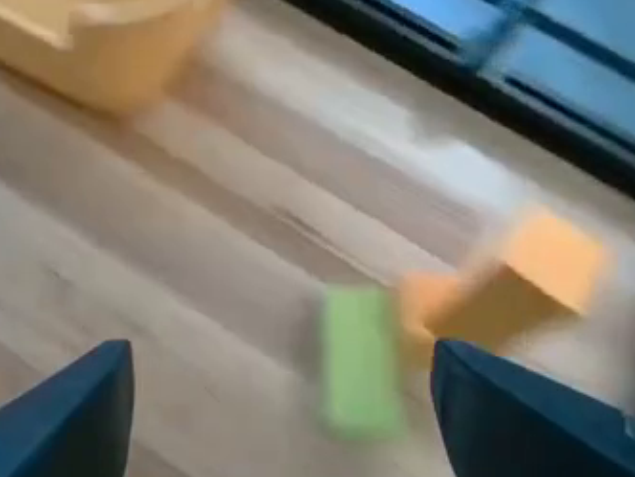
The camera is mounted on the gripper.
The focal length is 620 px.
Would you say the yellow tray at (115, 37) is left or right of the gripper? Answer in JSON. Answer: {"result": "left"}
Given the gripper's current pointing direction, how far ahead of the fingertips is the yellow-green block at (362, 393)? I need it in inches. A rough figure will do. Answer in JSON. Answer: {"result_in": 5}
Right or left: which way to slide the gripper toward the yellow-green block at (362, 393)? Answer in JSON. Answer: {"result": "right"}
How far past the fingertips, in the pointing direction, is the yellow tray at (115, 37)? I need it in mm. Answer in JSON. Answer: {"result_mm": 163}
